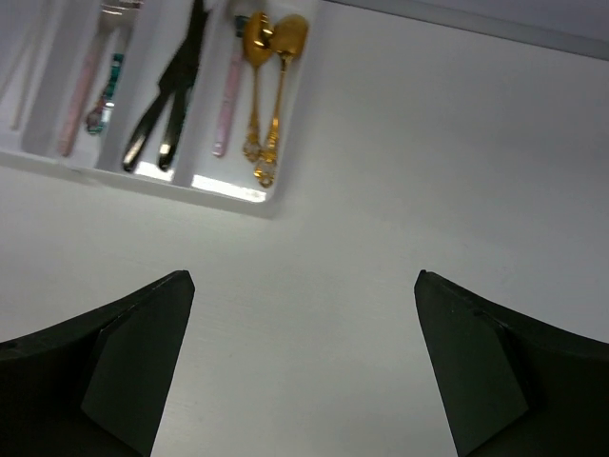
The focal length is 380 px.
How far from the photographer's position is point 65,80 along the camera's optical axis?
41.5 cm

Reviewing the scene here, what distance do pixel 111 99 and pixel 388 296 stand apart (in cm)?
36.5

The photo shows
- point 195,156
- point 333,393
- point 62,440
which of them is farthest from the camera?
point 195,156

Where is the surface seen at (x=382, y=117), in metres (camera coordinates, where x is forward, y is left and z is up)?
(0.410, -0.089, 0.120)

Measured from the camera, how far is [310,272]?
38.8cm

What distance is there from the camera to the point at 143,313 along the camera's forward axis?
107 mm

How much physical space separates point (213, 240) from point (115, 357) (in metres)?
0.31

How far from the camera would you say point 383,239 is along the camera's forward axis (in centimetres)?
39.2

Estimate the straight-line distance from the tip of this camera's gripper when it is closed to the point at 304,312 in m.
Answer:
0.24

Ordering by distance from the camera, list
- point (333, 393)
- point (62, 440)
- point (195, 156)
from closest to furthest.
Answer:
point (62, 440) < point (333, 393) < point (195, 156)

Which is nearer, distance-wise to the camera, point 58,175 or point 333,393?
point 333,393

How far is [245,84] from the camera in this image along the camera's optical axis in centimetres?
41.2

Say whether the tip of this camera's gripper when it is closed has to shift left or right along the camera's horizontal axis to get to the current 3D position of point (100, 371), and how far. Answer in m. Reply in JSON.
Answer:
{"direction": "left", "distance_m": 0.046}

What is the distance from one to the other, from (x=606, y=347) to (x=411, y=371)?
32.8cm

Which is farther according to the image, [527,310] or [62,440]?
[527,310]

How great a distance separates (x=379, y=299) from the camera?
383 mm

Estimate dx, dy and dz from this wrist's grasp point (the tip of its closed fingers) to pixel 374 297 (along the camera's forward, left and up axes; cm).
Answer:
(23.5, -7.5, -5.1)

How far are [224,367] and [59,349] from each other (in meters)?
0.33

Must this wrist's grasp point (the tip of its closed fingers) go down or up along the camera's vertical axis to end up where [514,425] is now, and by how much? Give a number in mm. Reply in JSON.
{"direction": "down", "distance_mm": 21}

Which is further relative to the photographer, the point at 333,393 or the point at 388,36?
the point at 388,36

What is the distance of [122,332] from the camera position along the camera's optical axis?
94 millimetres

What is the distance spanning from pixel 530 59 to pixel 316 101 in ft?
0.81

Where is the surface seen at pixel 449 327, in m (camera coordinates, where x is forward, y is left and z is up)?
(0.112, -0.045, -0.030)

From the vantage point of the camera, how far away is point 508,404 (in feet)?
0.26

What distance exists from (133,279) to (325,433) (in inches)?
9.82

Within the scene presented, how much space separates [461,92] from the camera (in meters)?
0.41

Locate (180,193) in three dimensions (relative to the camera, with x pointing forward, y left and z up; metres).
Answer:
(0.395, 0.127, 0.035)
